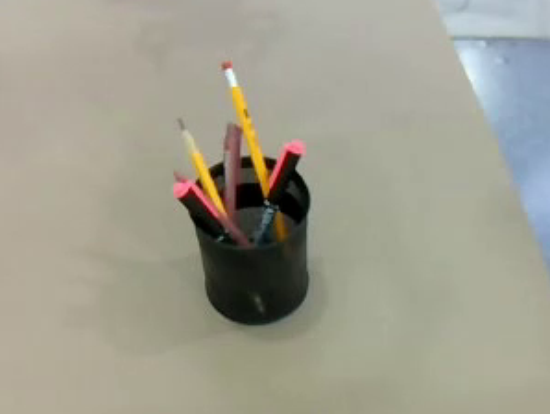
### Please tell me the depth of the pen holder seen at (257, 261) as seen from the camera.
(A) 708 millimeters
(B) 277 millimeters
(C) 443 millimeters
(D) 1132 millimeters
(C)

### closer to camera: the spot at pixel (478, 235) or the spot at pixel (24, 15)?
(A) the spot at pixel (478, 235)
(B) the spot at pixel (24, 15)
(A)

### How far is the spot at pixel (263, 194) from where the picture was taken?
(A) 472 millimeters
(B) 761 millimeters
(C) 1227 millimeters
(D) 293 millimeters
(A)

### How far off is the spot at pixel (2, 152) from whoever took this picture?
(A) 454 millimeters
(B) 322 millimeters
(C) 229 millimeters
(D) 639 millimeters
(D)

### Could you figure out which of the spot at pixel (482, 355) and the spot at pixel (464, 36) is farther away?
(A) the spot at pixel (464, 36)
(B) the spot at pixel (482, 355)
(A)

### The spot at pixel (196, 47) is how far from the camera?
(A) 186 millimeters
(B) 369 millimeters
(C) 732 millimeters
(C)

